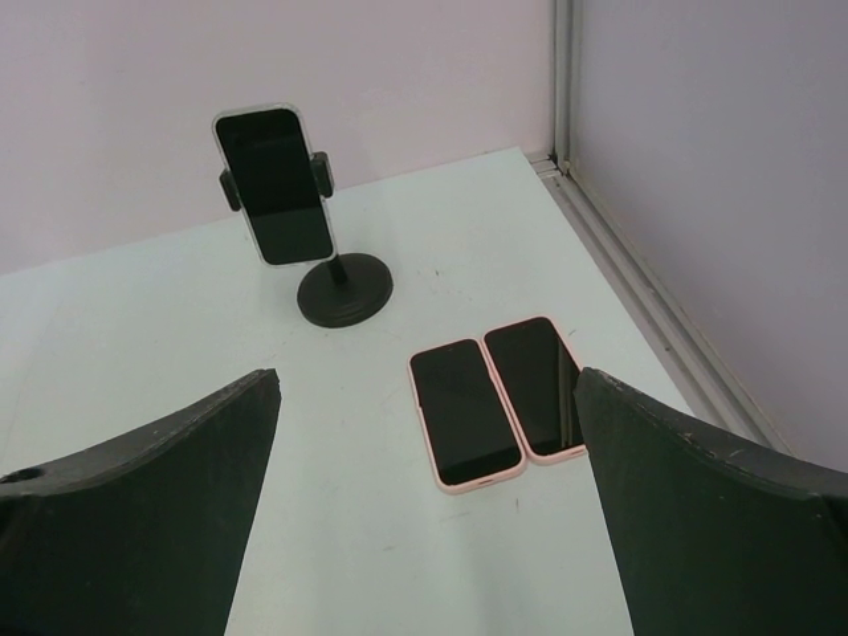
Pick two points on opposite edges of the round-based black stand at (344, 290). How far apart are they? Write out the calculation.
Actual size ≈ 10.8 cm
Opposite edges: (301, 310), (389, 270)
Size in the image = √((389 - 301)² + (310 - 270)²) = 97 px
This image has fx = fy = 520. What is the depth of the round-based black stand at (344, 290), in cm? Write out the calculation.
Distance = focal length × actual size / size in the image = 520 × 10.8 / 97 = 57.9 cm
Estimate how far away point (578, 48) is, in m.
0.654
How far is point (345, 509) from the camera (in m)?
0.421
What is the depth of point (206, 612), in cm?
10.3
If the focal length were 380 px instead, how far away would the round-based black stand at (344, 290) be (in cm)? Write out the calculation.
Distance = focal length × actual size / size in the image = 380 × 10.8 / 97 = 42.3 cm
